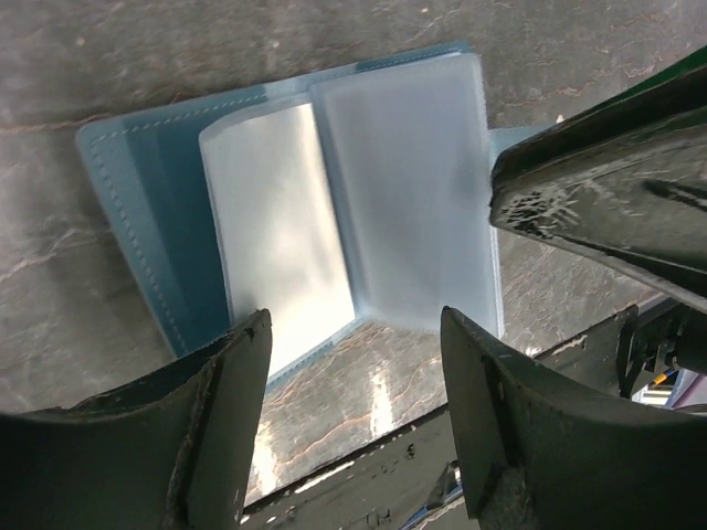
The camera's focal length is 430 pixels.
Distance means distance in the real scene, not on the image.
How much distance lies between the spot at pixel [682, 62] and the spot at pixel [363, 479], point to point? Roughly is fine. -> 21 cm
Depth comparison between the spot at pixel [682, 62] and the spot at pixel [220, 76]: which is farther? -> The spot at pixel [220, 76]
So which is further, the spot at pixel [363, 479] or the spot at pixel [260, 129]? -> The spot at pixel [363, 479]
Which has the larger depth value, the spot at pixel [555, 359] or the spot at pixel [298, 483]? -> The spot at pixel [555, 359]
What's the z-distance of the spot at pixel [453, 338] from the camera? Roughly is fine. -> 13 cm
